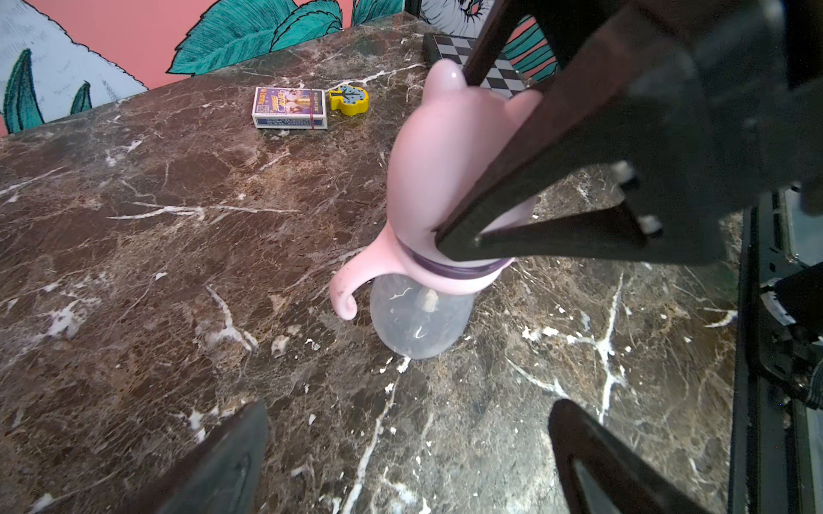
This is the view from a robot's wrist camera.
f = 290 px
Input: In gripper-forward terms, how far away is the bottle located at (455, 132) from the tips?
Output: Estimated 48 mm.
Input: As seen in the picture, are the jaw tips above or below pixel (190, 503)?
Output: In the picture, the jaw tips are above pixel (190, 503).
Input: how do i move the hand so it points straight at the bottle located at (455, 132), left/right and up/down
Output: Go 18 mm right and 76 mm up.
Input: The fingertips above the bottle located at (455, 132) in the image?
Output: No.
